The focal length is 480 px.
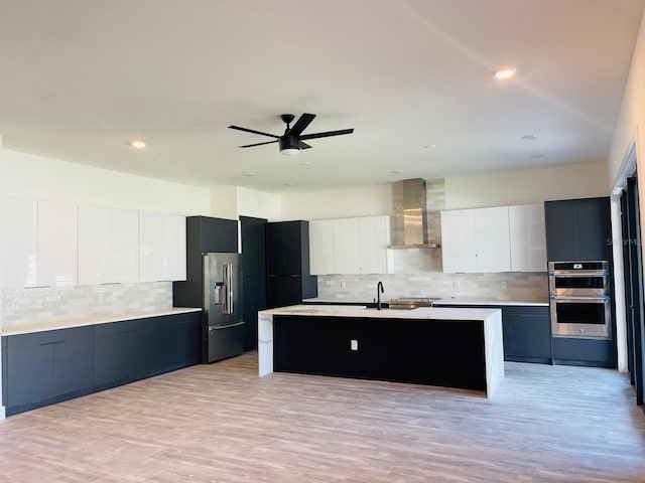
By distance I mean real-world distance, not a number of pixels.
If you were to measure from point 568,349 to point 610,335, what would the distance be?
1.72 ft

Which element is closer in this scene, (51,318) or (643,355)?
(643,355)

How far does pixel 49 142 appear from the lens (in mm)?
5035

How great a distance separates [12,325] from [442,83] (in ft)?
16.8

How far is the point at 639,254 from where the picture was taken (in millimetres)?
4711

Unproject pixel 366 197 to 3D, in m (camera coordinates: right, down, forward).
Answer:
(0.77, -0.77, 8.38)

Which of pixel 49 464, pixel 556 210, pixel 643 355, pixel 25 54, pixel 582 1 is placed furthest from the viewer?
pixel 556 210

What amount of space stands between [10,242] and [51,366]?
4.57ft

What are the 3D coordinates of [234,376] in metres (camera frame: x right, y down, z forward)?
(-1.14, 1.76, 6.21)

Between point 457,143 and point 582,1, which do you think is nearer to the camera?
point 582,1

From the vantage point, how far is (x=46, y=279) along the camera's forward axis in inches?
211

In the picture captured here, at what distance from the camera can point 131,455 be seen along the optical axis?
3.70 metres

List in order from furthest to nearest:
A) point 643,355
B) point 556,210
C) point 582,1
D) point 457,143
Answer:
point 556,210 → point 457,143 → point 643,355 → point 582,1

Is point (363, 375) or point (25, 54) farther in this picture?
point (363, 375)

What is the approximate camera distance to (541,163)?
6727mm

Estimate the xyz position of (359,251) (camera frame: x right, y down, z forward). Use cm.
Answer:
(62, 16, 810)

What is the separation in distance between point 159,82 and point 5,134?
2.27 meters

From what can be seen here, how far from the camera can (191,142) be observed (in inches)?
204

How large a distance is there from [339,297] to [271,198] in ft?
7.32

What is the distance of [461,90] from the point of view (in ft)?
12.5

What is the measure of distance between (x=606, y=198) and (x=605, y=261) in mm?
817

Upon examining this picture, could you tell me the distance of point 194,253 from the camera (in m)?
7.20

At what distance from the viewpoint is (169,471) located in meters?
3.38
